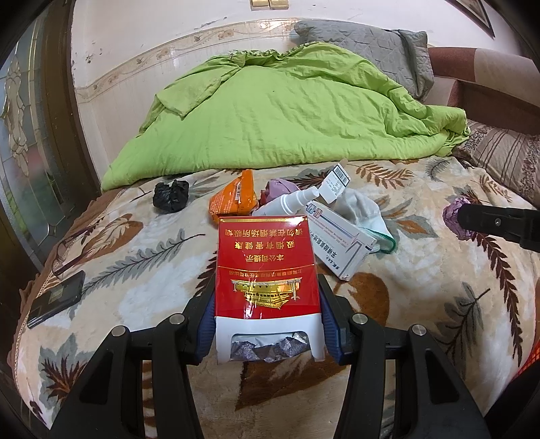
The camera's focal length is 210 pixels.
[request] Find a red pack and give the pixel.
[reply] 267,270
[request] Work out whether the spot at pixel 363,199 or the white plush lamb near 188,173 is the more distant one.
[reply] white plush lamb not found
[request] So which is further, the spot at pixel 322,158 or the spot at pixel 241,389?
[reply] the spot at pixel 322,158
